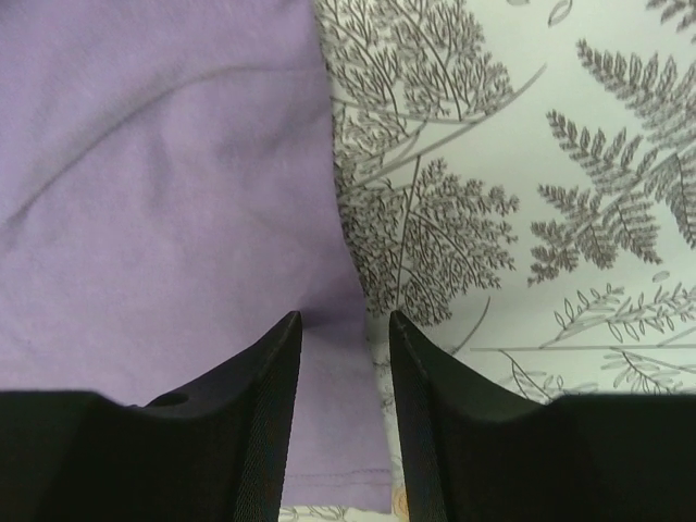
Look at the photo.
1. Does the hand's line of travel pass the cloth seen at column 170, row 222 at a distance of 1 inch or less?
No
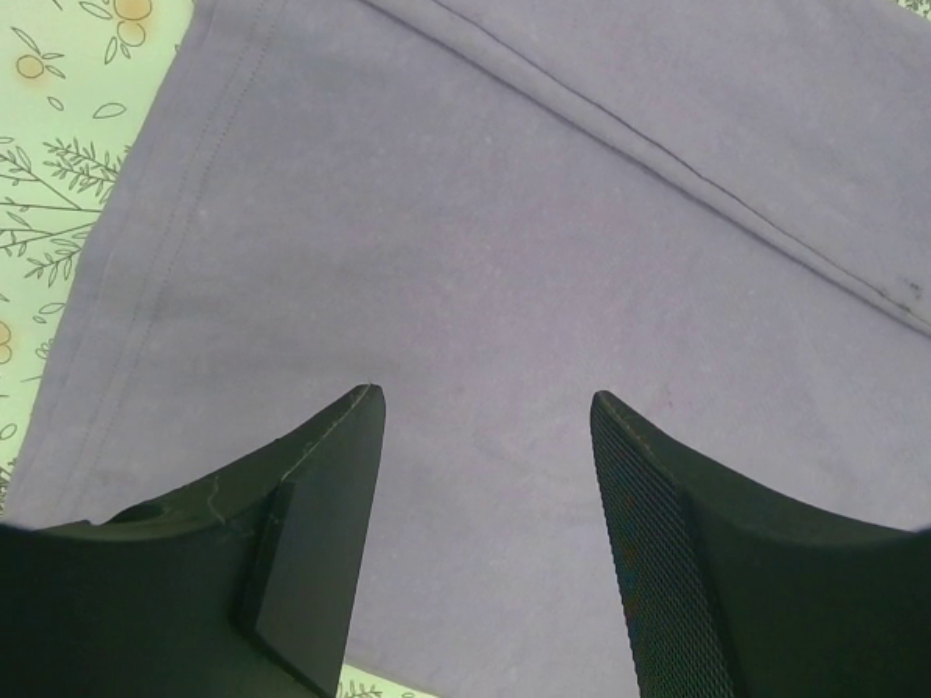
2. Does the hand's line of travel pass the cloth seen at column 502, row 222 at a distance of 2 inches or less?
Yes
